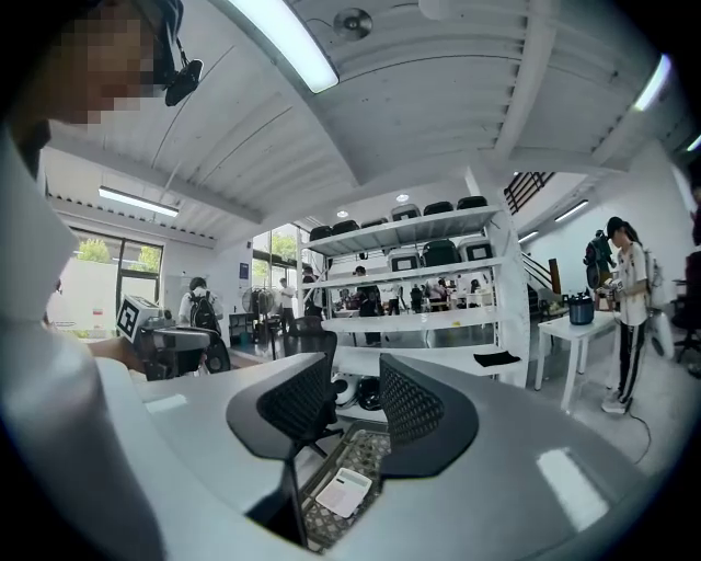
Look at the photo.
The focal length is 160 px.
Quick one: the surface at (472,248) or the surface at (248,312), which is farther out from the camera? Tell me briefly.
The more distant is the surface at (248,312).
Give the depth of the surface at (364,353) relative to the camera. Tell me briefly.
Maybe 173 centimeters.
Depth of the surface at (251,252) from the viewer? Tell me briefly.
Around 461 centimeters.
